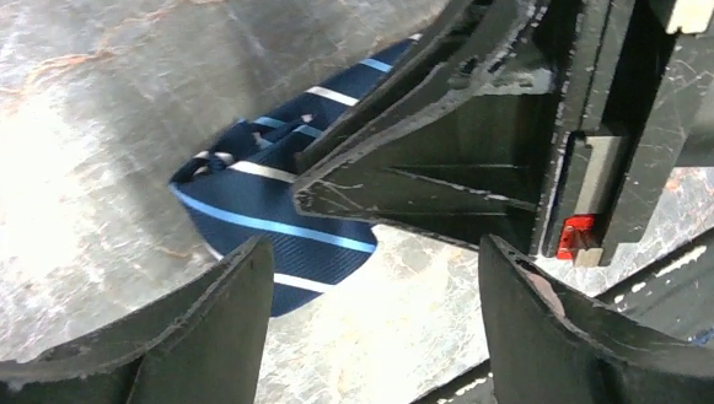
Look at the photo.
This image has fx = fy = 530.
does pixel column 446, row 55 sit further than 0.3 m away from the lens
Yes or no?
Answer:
no
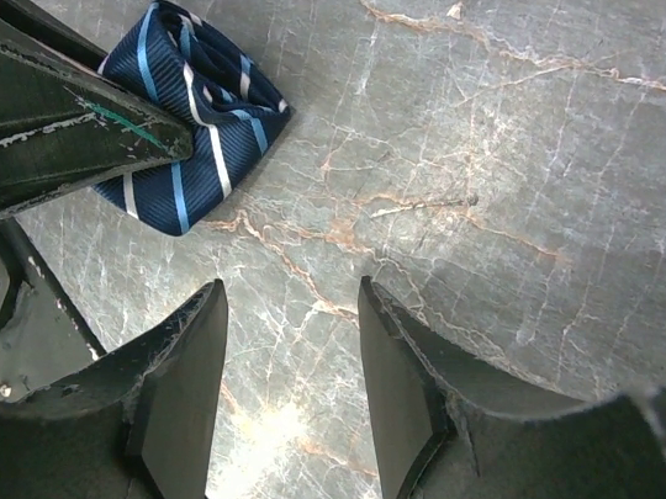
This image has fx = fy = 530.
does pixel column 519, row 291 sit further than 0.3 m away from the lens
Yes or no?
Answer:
no
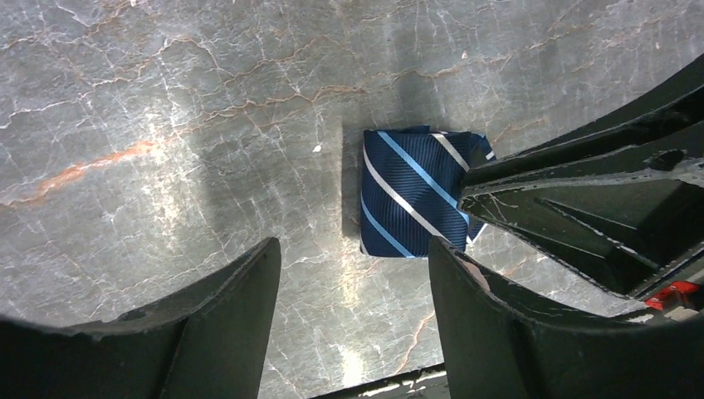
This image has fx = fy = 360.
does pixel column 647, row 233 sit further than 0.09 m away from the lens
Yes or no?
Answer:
yes
